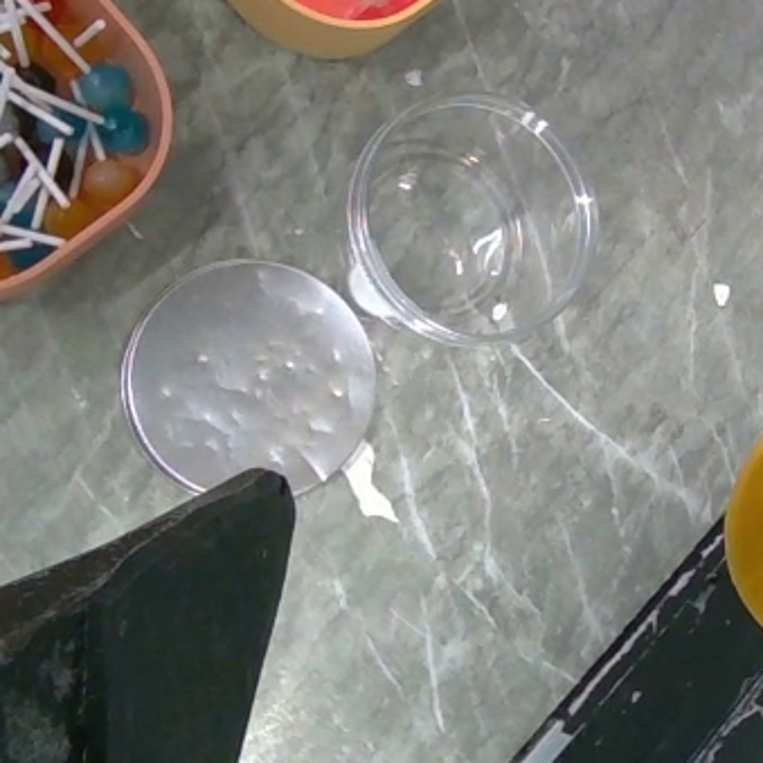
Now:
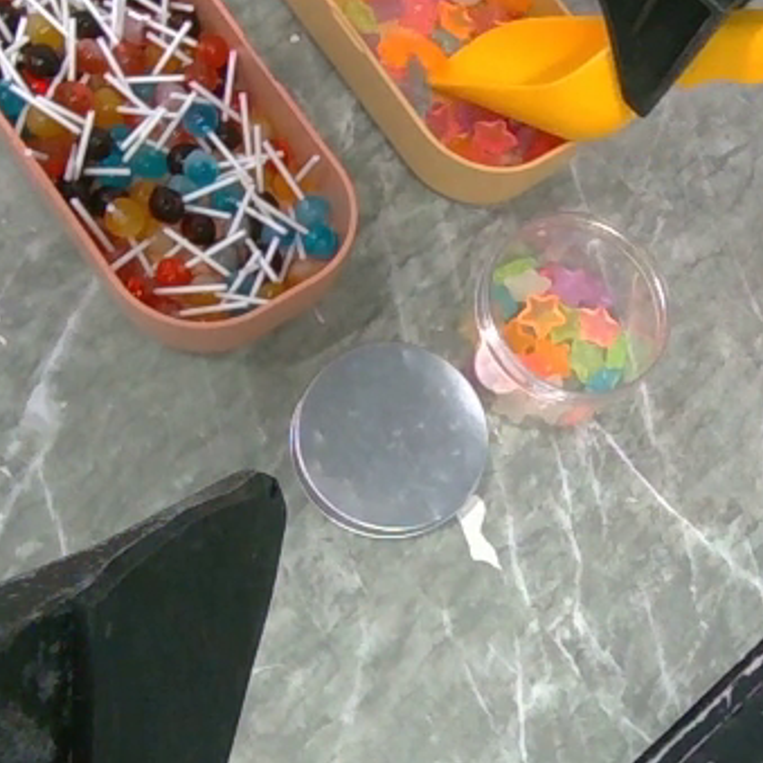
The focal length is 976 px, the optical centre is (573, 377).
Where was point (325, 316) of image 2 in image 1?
[143, 230]
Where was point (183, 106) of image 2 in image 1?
out of view
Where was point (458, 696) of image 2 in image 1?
[360, 673]
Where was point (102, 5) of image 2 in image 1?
out of view
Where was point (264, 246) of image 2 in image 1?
[43, 150]
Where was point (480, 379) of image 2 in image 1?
[357, 298]
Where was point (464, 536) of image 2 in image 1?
[352, 490]
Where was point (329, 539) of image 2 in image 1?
hidden
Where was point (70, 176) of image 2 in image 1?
out of view
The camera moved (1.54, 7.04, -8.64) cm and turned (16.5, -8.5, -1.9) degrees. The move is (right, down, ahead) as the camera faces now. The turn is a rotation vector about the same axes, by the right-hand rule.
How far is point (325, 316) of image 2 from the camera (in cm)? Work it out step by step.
In image 1: (143, 230)
Lens distortion: small
Without the rotation = (143, 230) rotated by (-16.5, 8.5, 1.9) degrees = (308, 503)
Parallax in y = 503 − 316 = 187 px
Pixels from centre = 503 − 377 = 126 px
Depth = (focal length × move down − pixels from centre × move ahead) ÷ parallax = (976 × 7.04 − 126 × (-8.64)) ÷ 187 = (6871.04 − (-1088.64)) ÷ 187 = 7959.68 ÷ 187 = 42.6 cm
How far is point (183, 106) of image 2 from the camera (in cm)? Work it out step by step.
In image 1: out of view, so can't triangulate
Estimated depth ≈ 40.4 cm
